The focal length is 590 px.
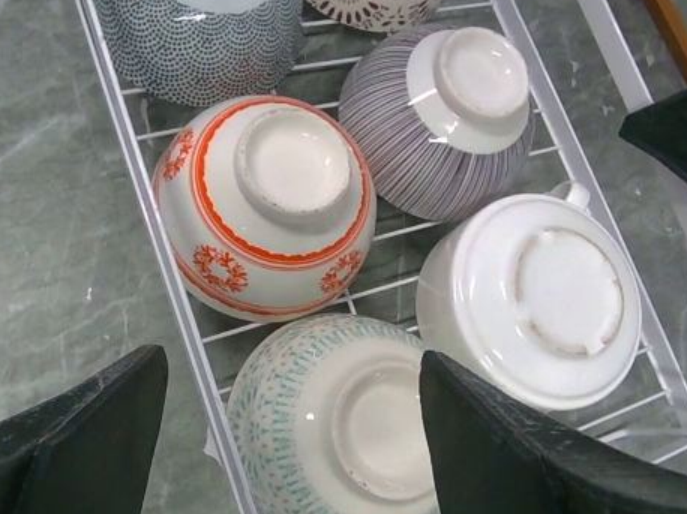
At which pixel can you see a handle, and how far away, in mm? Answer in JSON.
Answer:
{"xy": [576, 195], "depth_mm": 321}

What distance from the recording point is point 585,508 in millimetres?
64

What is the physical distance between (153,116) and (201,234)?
0.430ft

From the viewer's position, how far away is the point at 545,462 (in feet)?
0.266

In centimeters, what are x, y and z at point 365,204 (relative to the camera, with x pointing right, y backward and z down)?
(0.9, -27.3, -2.4)

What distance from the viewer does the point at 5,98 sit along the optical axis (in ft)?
1.034

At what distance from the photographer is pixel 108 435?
100 mm

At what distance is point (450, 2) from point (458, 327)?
278 mm

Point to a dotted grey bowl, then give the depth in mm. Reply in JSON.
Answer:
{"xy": [200, 5], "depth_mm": 269}

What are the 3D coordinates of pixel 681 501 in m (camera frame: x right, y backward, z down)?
(0.036, -0.063, 0.026)

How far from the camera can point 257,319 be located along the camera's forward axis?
0.909ft

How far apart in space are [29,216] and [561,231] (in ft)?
0.893

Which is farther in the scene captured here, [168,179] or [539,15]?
[539,15]

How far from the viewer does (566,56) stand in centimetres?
46.9

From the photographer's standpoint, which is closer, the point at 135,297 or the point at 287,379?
the point at 287,379

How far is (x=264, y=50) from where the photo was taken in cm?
29.0

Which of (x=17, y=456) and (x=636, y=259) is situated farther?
(x=636, y=259)

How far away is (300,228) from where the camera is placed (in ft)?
0.801

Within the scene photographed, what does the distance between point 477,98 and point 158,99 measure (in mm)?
182
